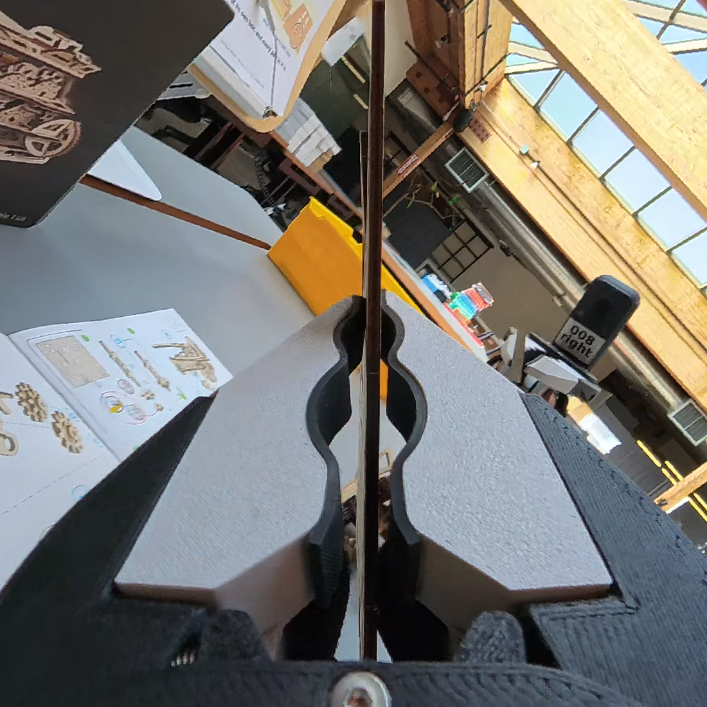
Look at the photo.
Depth-wise, how much farther is the spot at (60,486) than the spot at (527,454), in centimeters? -> 11.5 cm
Depth-wise, how much farther is the spot at (10,238) than the thin laser-cut wooden parts sheet at (377,143), in centimeters? -> 17.2 cm
Depth-wise, how much farther is the spot at (76,67) than the spot at (457,593), in centimeters? -> 16.8 cm
Depth-wise, how much farther is the spot at (52,407) than the spot at (252,475), in centimeters? -> 14.0 cm
